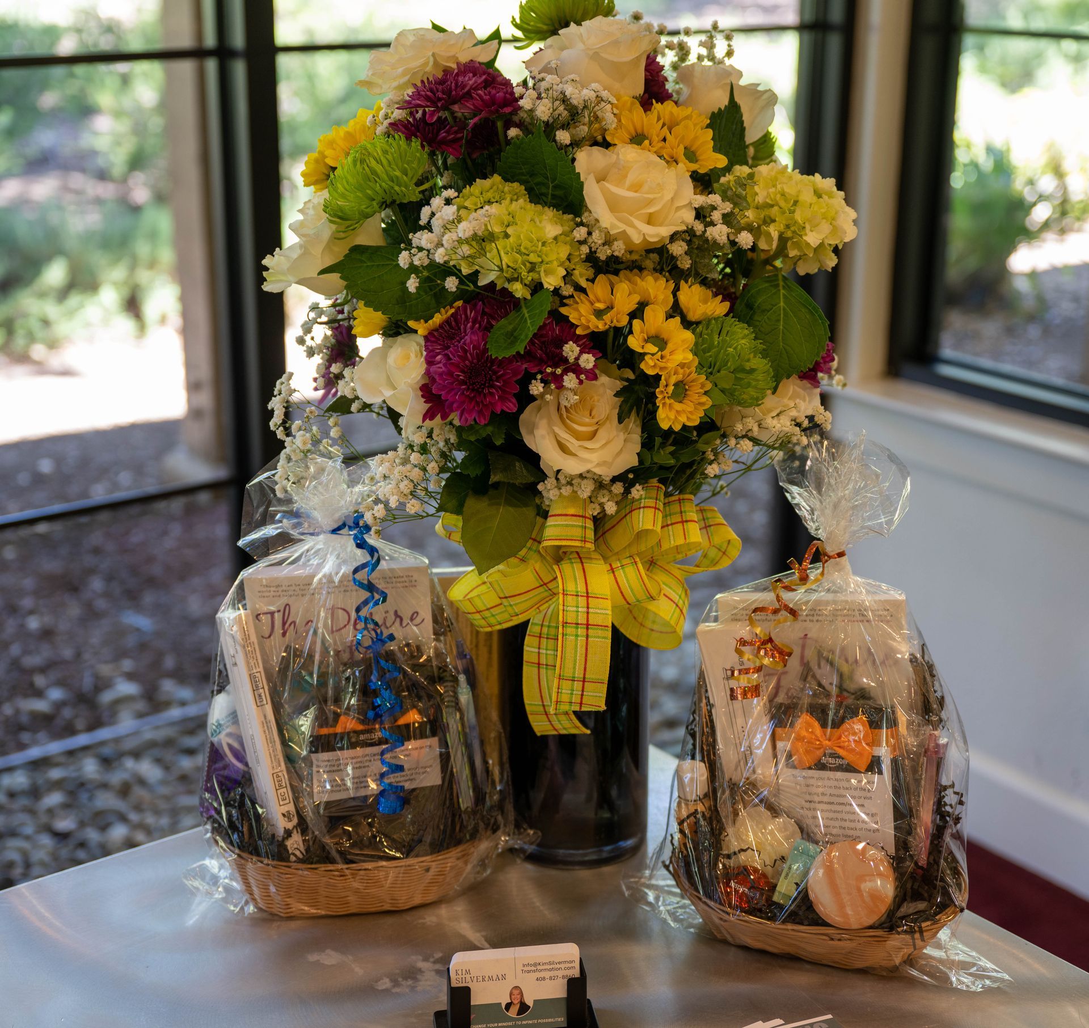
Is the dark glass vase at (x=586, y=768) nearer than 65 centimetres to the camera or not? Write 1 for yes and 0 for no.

0

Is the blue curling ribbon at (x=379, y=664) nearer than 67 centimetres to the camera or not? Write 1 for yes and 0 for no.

0

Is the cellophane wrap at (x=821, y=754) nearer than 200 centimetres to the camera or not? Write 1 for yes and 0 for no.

1

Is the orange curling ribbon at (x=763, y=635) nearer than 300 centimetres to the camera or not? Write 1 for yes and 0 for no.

1

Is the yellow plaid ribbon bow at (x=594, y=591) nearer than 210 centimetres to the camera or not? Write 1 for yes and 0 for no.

1

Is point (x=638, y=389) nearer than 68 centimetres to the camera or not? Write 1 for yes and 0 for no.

0

